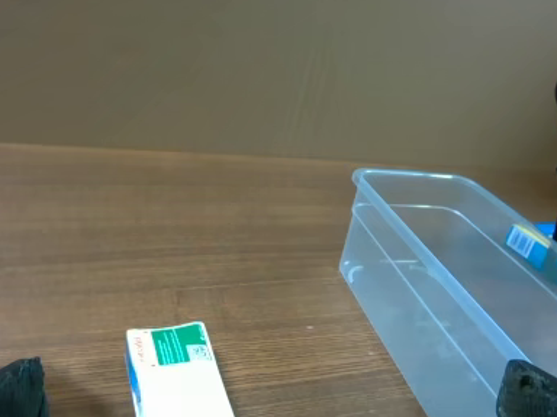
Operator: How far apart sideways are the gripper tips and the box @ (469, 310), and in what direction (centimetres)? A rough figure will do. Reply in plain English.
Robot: Lining my fingers up with the box @ (469, 310) takes a sideways move of 11 cm right.
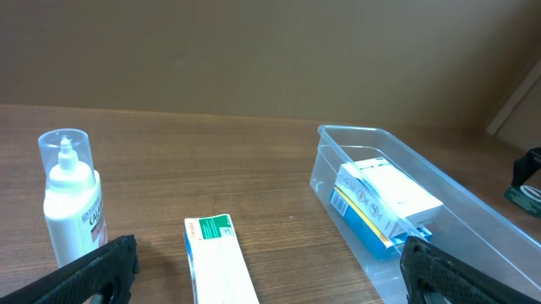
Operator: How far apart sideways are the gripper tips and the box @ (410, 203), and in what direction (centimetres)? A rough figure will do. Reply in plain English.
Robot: Lining my fingers up with the box @ (410, 203) takes a sideways move of 17 cm right.
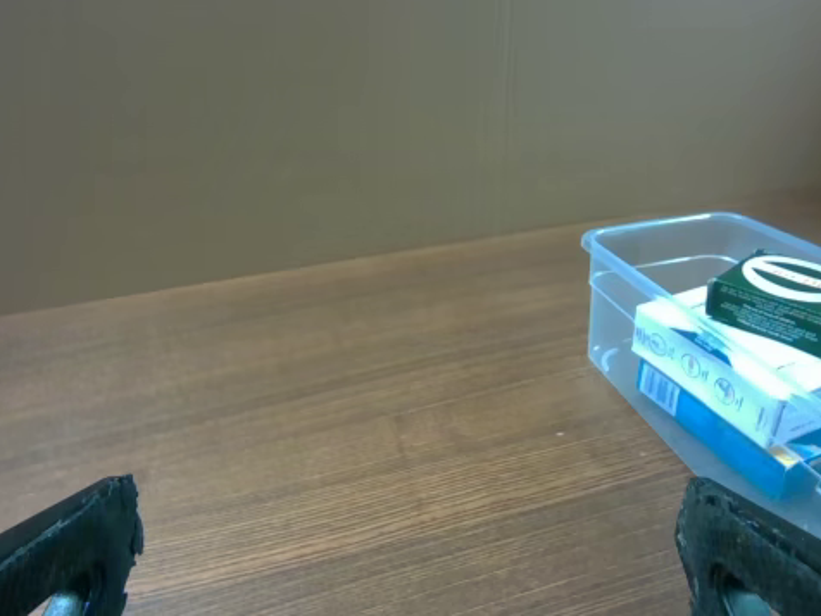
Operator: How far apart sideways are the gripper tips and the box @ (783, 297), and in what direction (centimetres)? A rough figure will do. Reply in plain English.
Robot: Lining my fingers up with the box @ (783, 297) takes a sideways move of 20 cm right.
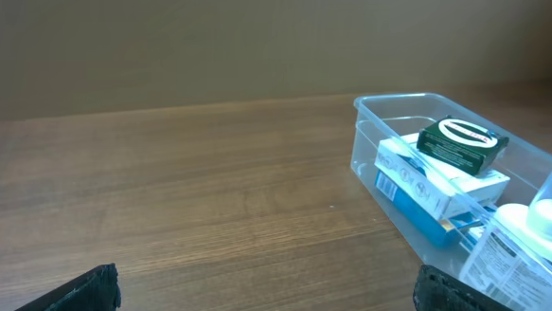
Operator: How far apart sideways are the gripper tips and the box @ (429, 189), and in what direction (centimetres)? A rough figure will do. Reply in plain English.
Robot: Lining my fingers up with the box @ (429, 189) takes a sideways move of 16 cm right.
